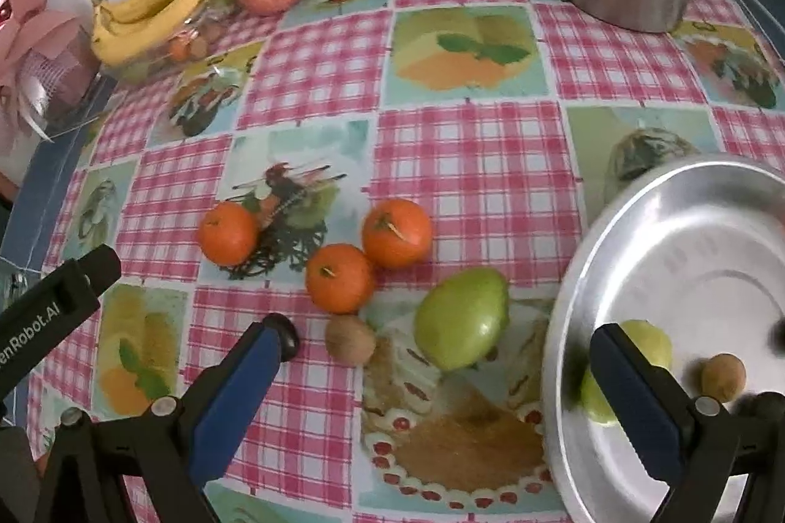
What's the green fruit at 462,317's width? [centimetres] The breadth of the green fruit at 462,317 is about 4.9 centimetres.
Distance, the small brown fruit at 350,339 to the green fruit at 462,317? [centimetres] The distance separating the small brown fruit at 350,339 and the green fruit at 462,317 is roughly 5.7 centimetres.
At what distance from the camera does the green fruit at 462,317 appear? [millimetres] From the viewpoint of this photo, the green fruit at 462,317 is 157 millimetres away.
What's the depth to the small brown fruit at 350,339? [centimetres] The estimated depth of the small brown fruit at 350,339 from the camera is 17.2 centimetres.
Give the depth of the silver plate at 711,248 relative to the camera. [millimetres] In this image, the depth of the silver plate at 711,248 is roughly 178 millimetres.
